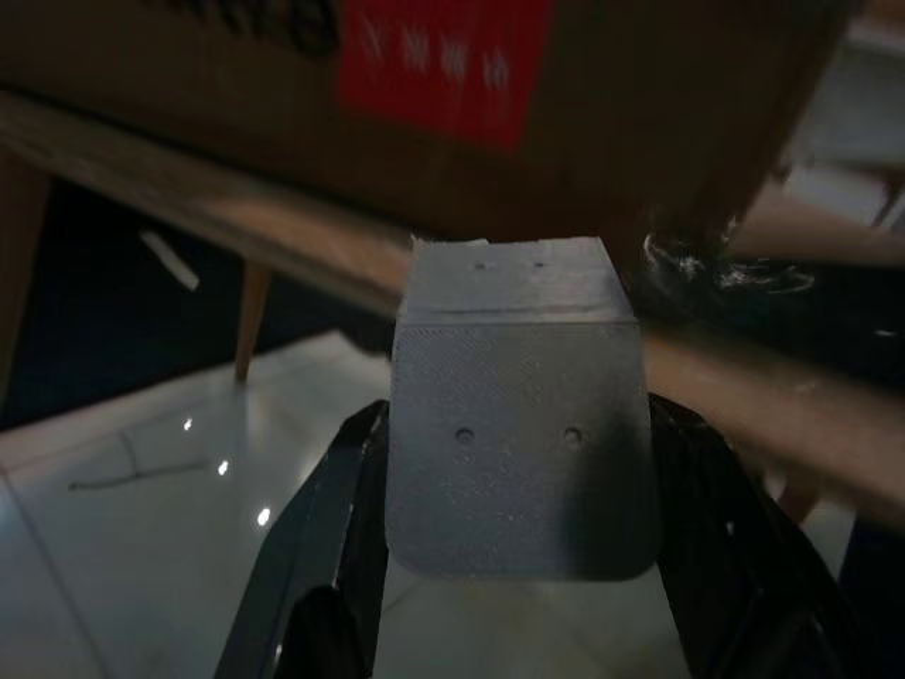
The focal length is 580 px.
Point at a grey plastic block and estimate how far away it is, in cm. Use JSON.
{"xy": [523, 463], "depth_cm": 9.1}
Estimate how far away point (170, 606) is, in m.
0.835
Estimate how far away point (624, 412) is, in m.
0.091
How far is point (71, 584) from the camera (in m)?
0.829
